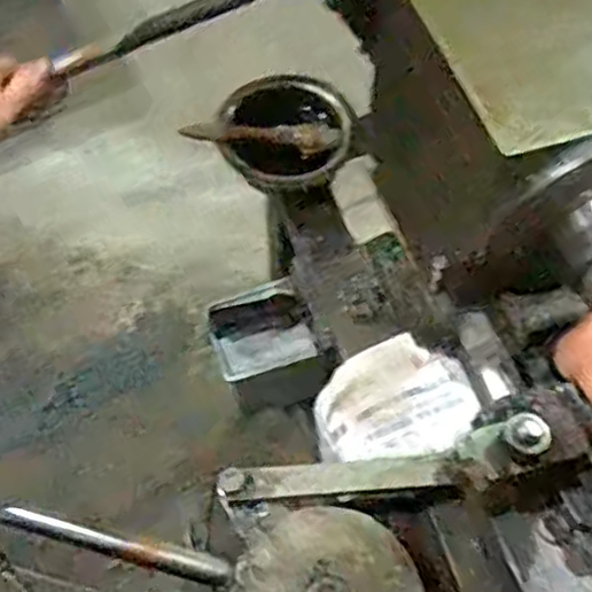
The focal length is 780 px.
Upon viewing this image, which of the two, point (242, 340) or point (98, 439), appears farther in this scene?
point (98, 439)

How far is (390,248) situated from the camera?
737 mm

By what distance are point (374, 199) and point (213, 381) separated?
2.476 ft

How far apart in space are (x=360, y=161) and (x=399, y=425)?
0.807 ft

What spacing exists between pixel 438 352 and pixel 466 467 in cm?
20.1

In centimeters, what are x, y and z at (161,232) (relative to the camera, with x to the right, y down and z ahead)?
(-28.1, -13.3, 160.9)

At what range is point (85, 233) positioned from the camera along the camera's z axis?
1.61m

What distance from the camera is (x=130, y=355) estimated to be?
4.907 ft

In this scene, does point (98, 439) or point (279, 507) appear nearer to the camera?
point (279, 507)

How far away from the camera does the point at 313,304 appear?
0.75 meters

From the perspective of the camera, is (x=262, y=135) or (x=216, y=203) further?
(x=216, y=203)

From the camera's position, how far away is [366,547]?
0.45m

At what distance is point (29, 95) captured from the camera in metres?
0.57

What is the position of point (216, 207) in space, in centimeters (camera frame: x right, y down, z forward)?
(-16.9, -18.8, 164.1)

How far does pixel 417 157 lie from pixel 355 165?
5.7 cm

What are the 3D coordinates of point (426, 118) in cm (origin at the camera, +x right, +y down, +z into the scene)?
(11.5, -15.8, 70.1)

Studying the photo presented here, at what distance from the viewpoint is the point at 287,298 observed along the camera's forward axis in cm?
75.4

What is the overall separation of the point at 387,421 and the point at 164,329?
2.973 ft

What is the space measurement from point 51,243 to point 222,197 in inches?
14.65

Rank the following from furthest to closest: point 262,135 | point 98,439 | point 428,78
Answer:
point 98,439 > point 262,135 > point 428,78

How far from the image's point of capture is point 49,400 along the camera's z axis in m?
1.47

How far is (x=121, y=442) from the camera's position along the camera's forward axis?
4.669ft

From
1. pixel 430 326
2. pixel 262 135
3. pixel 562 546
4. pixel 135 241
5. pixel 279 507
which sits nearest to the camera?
pixel 562 546
